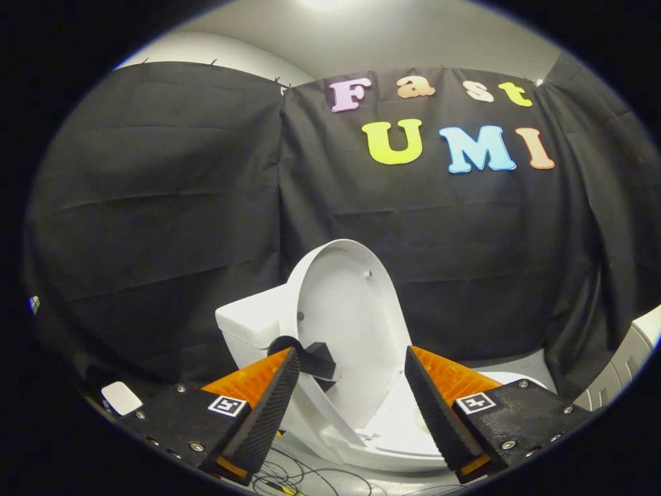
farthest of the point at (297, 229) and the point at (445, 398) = the point at (297, 229)
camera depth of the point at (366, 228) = 1.048 meters
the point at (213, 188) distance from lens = 0.857 meters
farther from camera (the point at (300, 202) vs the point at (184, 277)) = the point at (300, 202)
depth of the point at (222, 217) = 0.897 meters
